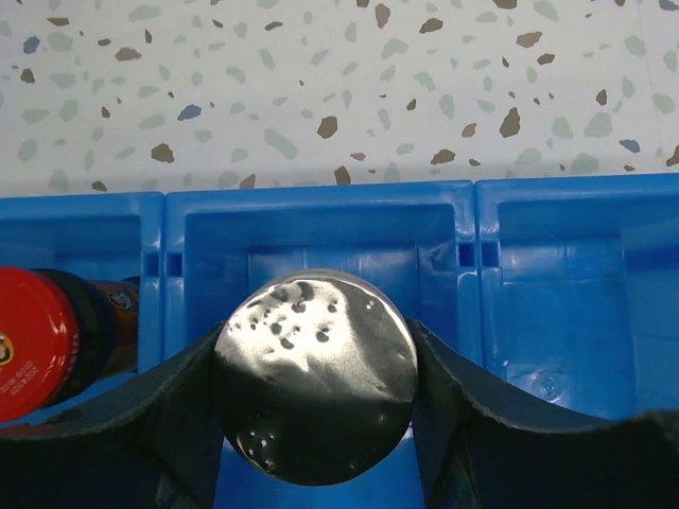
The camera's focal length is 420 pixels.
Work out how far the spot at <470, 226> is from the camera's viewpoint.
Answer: 0.198m.
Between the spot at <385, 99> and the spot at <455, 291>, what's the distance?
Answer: 0.187m.
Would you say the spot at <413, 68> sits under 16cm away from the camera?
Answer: Nope.
